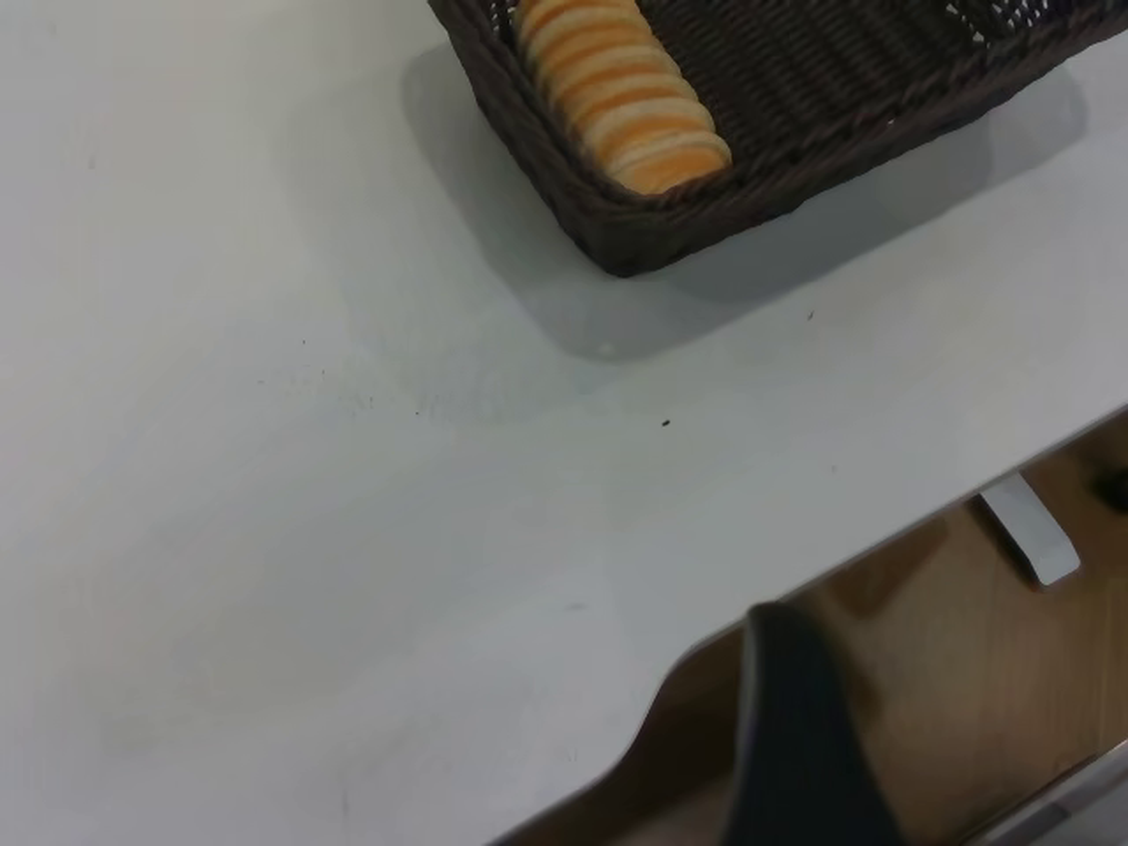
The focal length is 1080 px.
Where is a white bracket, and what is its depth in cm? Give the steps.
Pixel: (1031, 527)
Endpoints: (1012, 543), (1050, 515)
Size in pixels = √((1050 - 1012)² + (543 - 515)²) = 47 px
Actual size ≈ 6.2 cm
Distance from the camera = focal length × actual size / size in pixels = 1080 × 6.2 / 47 = 142.5 cm
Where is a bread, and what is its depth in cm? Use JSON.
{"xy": [617, 89], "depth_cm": 45.6}
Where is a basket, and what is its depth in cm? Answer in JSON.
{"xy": [600, 212], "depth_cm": 39.6}
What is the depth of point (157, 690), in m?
0.413
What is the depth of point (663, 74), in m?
0.467
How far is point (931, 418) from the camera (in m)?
0.475
